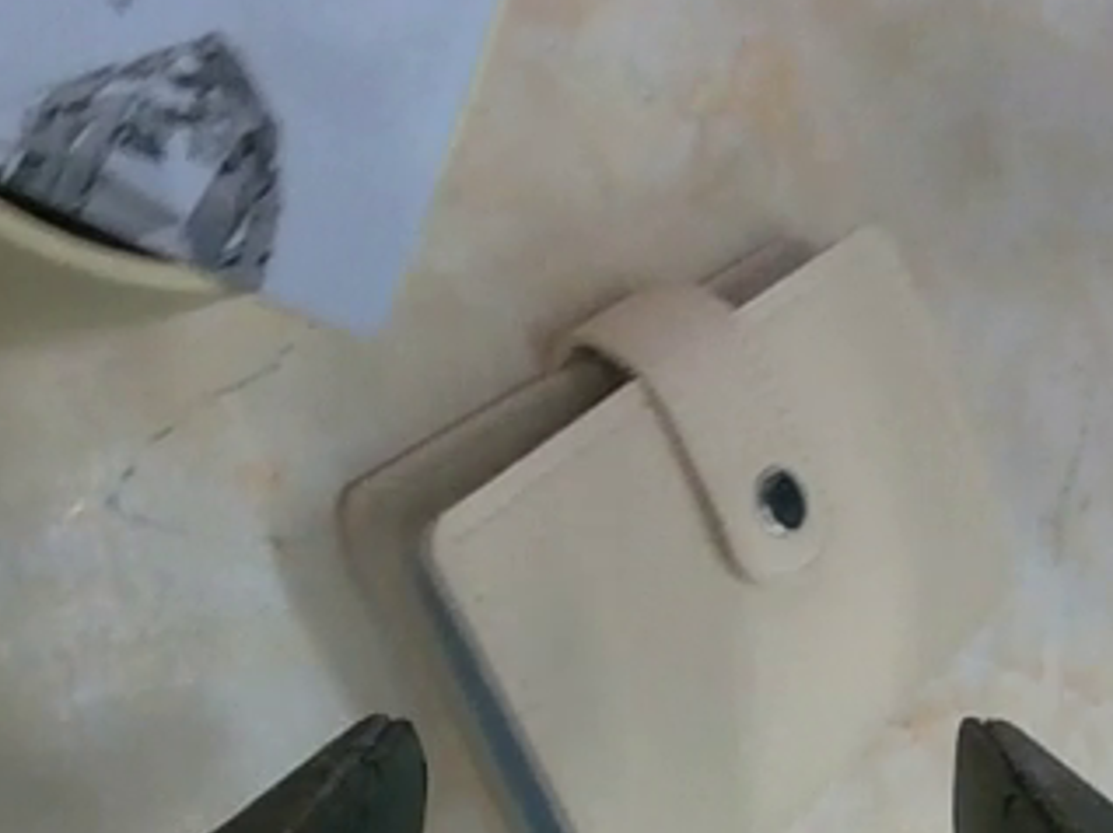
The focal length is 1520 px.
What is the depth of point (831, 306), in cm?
23.3
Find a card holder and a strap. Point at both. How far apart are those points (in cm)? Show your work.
Card holder: pixel (684, 554), depth ≈ 20.9 cm
Strap: pixel (673, 334), depth ≈ 21.3 cm
Difference in the image plane ≈ 3.1 cm
Depth difference = 21.3 - 20.9 = 0.4 cm
Total distance = √(difference in the image plane² + depth difference²) = √(3.1² + 0.4²) = 3.1 cm
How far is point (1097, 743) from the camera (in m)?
0.320
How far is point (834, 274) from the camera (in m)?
0.234
